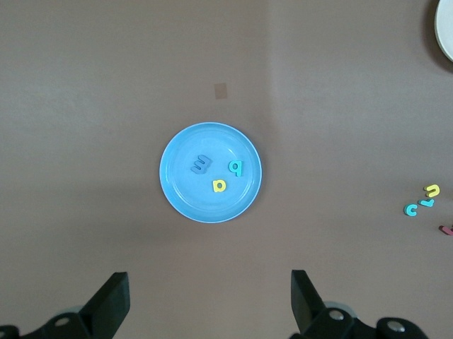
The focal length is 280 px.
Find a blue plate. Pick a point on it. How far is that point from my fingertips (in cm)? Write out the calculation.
Where the fingertips would meet: pixel (211, 276), depth ≈ 16.4 cm
Blue plate: pixel (209, 172), depth ≈ 55.0 cm
Ahead = object depth − fingertip depth = 55.0 − 16.4 = 38.6 cm
Right of the fingertips ≈ -2.7 cm
Down from the fingertips ≈ -6.2 cm
Straight-line distance = √(ahead² + right² + down²) = √(38.6² + (-2.7)² + (-6.2)²) = 39.2 cm
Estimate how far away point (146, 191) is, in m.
0.56
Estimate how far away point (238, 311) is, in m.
0.59
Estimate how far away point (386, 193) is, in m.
0.56
